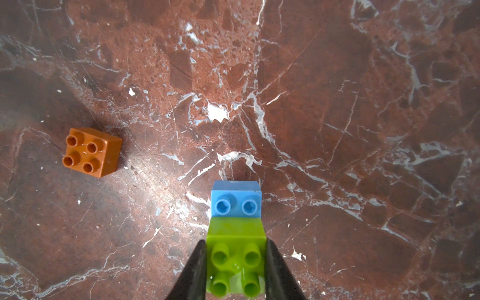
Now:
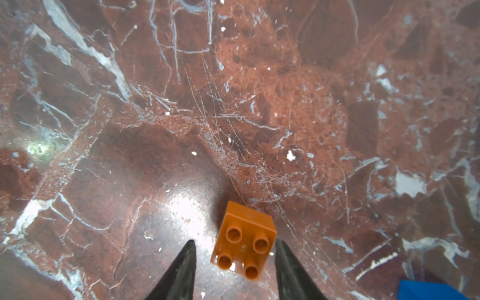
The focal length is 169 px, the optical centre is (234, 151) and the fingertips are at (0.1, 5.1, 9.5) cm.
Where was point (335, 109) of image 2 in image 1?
[160, 56]
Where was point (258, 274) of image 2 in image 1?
[93, 169]
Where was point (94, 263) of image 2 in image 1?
out of view
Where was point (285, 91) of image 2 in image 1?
[122, 42]
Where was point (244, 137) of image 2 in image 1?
[96, 78]
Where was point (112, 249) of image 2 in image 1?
[4, 170]
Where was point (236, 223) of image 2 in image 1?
[73, 133]
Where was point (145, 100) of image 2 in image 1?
[15, 48]
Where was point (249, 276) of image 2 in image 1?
[87, 171]
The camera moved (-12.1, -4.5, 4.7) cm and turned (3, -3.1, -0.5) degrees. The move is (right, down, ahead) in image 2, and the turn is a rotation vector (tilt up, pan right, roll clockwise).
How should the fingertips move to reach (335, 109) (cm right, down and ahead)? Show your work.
Match in image 1: (160, 56)
Lens distortion: small
Corrected for the turn = (160, 56) rotated by (-3, 3.1, 0.5) degrees = (173, 69)
Disparity in x = 173 - 335 = -162 px
Pixels from centre = 173 - 234 = -61 px
Depth = (focal length × move right - pixels from centre × move ahead) / disparity = (169 × (-12.1) - (-61) × 4.7) / (-162) = (-2044.9 - (-286.7)) / (-162) = -1758.2 / (-162) = 10.9 cm
Right of the camera ≈ 6.6 cm
Down from the camera ≈ -2.5 cm
From the fingertips = (right, down, depth) - fingertips = (6.6, -2.5, 10.9) - (0.1, 5.1, 9.5) = (6.5, -7.6, 1.4) cm
Would closing now pinch that exact spot? no
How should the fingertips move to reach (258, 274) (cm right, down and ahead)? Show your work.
Match in image 1: (93, 169)
Lens distortion: small
Corrected for the turn = (93, 169) rotated by (-3, 3.1, 0.5) degrees = (107, 176)
Disparity in x = 107 - 258 = -151 px
Pixels from centre = 107 - 234 = -127 px
Depth = (focal length × move right - pixels from centre × move ahead) / disparity = (169 × (-12.1) - (-127) × 4.7) / (-151) = (-2044.9 - (-596.9)) / (-151) = -1448 / (-151) = 9.6 cm
Right of the camera ≈ 1.3 cm
Down from the camera ≈ 6.5 cm
From the fingertips = (right, down, depth) - fingertips = (1.3, 6.5, 9.6) - (0.1, 5.1, 9.5) = (1.2, 1.4, 0.1) cm
Would closing now pinch that exact spot? maybe
